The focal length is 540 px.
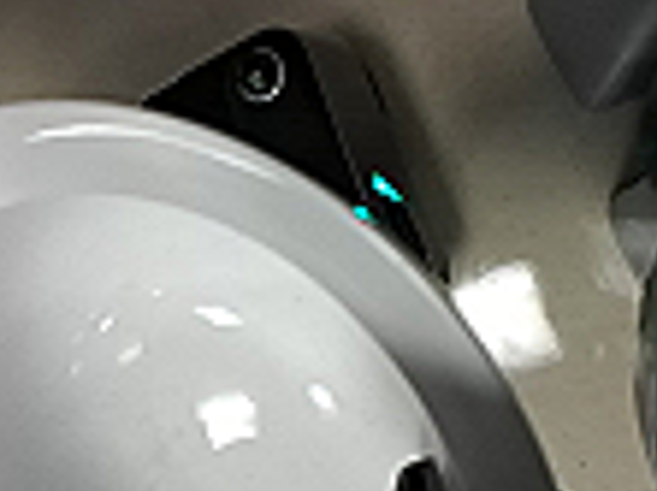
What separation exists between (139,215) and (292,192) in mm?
50

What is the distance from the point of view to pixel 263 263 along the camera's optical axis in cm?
13.8

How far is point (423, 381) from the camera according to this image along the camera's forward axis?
0.11 meters

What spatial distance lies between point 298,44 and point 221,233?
442 mm

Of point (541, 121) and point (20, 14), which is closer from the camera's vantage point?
point (541, 121)

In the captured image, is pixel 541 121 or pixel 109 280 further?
pixel 541 121

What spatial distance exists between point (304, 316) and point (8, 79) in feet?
3.79

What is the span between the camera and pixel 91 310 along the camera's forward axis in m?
0.16

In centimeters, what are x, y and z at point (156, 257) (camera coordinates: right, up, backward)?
(-4.5, -0.3, -14.7)

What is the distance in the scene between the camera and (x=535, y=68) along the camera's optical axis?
2.292ft

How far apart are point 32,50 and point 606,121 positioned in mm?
1001

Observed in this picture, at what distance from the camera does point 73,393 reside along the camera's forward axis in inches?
6.46

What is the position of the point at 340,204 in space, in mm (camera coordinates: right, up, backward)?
(3, 8, -109)

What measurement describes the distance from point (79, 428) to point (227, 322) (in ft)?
0.19

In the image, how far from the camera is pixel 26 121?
0.13 meters

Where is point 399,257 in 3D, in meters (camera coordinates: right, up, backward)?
(0.014, -0.002, -0.106)

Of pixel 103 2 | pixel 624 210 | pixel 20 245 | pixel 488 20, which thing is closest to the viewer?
pixel 20 245

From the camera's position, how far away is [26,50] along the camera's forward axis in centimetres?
105.4

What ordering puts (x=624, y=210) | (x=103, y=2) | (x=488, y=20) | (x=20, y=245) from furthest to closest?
(x=103, y=2) → (x=488, y=20) → (x=624, y=210) → (x=20, y=245)

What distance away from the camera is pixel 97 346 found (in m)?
0.16

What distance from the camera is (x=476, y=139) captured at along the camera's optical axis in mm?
735

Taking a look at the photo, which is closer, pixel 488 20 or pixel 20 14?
pixel 488 20

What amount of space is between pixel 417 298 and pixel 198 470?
0.09 metres
